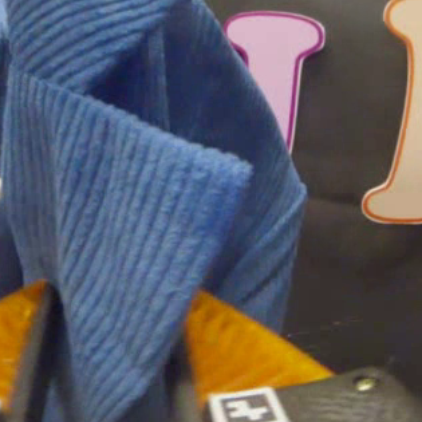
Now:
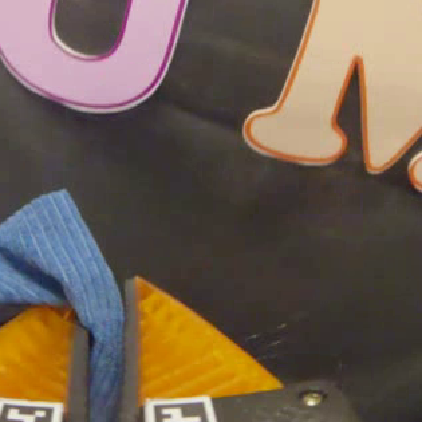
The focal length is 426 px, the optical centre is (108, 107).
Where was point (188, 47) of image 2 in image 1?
[304, 144]
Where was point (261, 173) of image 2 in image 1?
[381, 236]
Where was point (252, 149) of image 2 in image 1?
[371, 220]
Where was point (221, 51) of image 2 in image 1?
[334, 143]
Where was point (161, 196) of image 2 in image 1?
[302, 270]
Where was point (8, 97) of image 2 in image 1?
hidden
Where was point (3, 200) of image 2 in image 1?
hidden
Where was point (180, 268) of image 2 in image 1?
[323, 326]
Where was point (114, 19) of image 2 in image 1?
hidden
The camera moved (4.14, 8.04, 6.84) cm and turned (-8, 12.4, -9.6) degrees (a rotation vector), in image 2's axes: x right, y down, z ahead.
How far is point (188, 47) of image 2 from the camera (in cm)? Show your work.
In image 1: (304, 144)
Lens distortion: too large to triangulate
Estimated depth ≈ 43.5 cm
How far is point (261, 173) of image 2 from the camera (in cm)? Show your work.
In image 1: (381, 236)
Lens distortion: too large to triangulate
Estimated depth ≈ 43.2 cm
